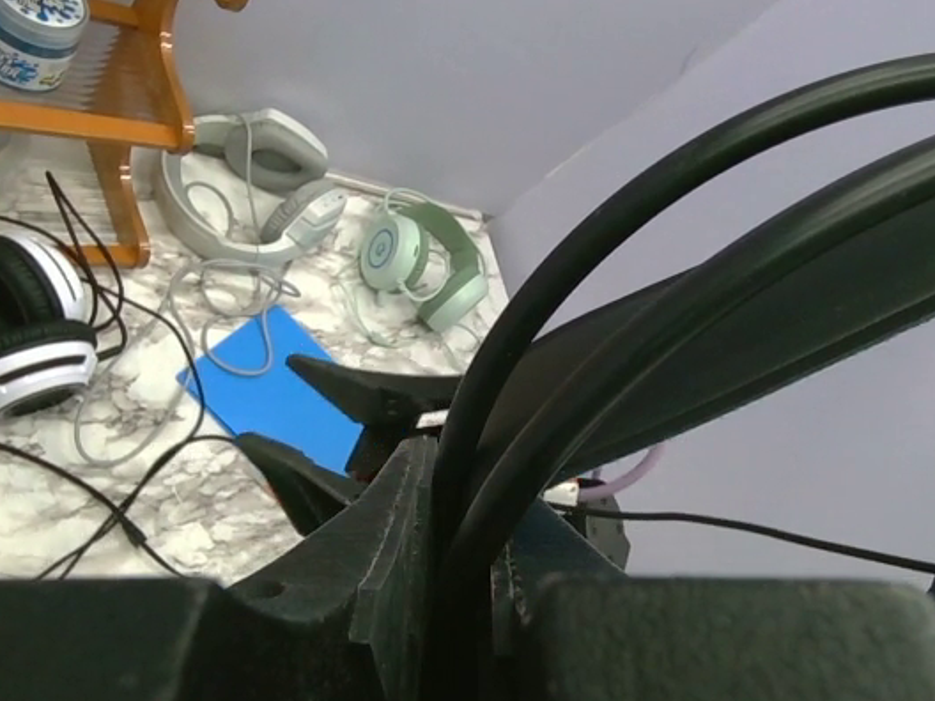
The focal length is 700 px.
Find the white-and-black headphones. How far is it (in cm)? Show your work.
Location: (36, 358)
Endpoints: (4, 414), (19, 233)
Size in the image = sqrt((19 - 4)**2 + (414 - 233)**2) = 182 px
Physical size ~ 14.2 cm
Depth = focal length * physical size / size in the image = 700 * 14.2 / 182 = 54.6 cm
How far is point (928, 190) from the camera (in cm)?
8.1
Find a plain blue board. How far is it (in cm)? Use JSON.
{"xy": [277, 406], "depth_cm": 74.0}
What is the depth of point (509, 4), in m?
0.763
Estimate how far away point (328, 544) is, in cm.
8.7
